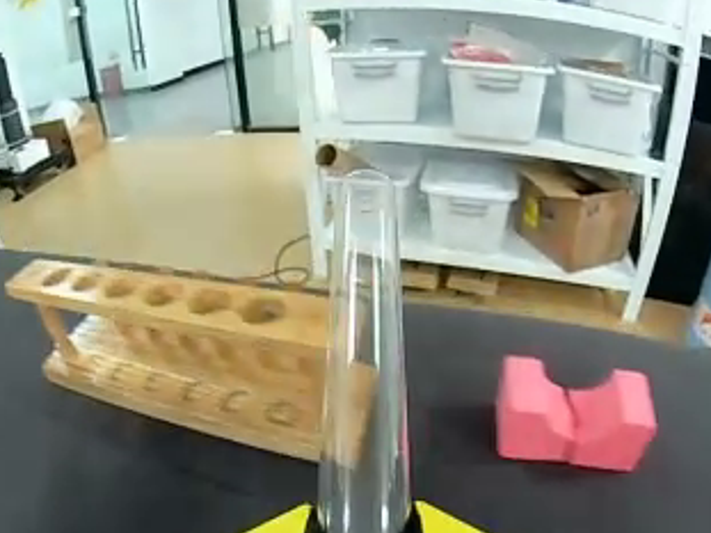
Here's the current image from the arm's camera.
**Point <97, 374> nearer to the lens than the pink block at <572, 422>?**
no

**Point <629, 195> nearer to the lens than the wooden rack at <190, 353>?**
no

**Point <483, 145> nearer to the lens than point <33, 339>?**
no

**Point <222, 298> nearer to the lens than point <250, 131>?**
yes

